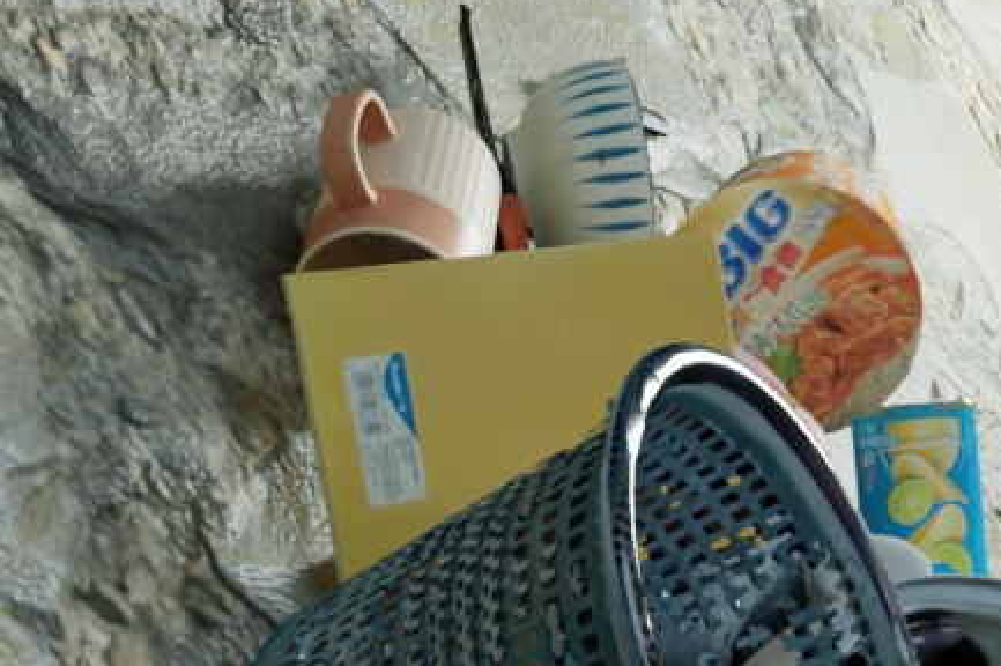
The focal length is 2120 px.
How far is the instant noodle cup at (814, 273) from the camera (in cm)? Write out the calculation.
Endpoints: (757, 160), (881, 405)
Actual size ≈ 15.5 cm
Size in the image = √((881 − 757)² + (405 − 160)²) = 275 px
Depth = focal length × actual size / size in the image = 2120 × 15.5 / 275 = 119.5 cm
